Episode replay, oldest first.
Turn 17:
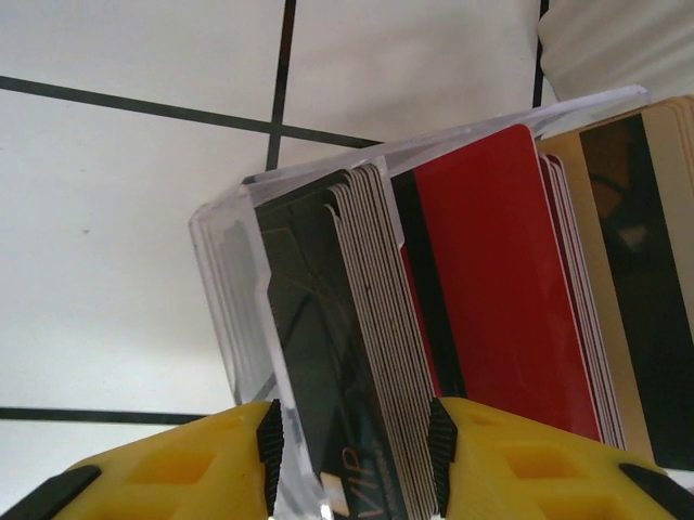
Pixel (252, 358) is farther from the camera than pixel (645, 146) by 4.9 centimetres.
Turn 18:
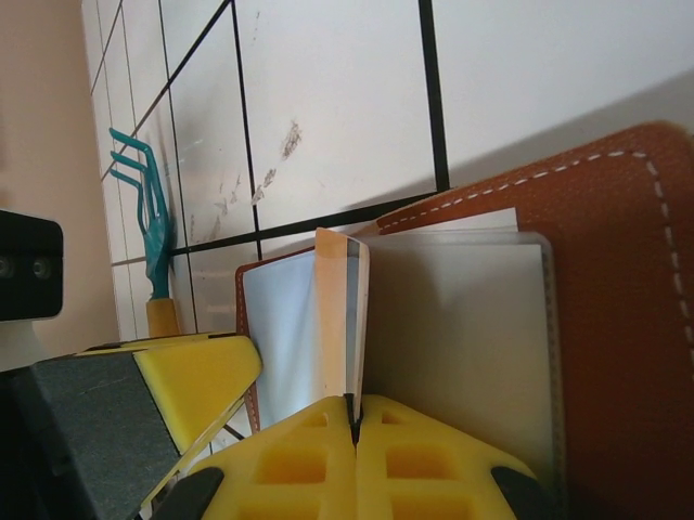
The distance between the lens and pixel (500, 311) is 7.7 centimetres.
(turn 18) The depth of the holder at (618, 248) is 6.1 centimetres.
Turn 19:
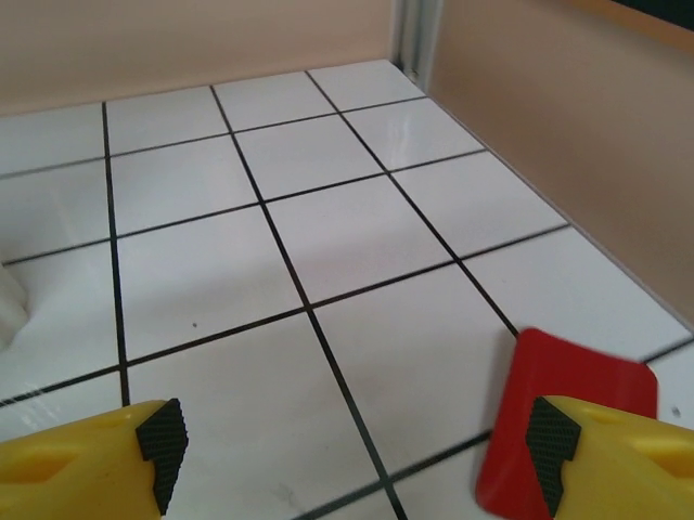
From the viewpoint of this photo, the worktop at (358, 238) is 28.4 centimetres away.
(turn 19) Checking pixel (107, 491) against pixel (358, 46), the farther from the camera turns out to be pixel (358, 46).
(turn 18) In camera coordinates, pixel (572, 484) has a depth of 7.0 centimetres.
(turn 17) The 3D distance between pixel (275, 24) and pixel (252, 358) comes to 11.5 centimetres.
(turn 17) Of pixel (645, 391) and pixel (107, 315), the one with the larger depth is pixel (107, 315).
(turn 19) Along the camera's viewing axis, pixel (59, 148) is 34.8 centimetres out.
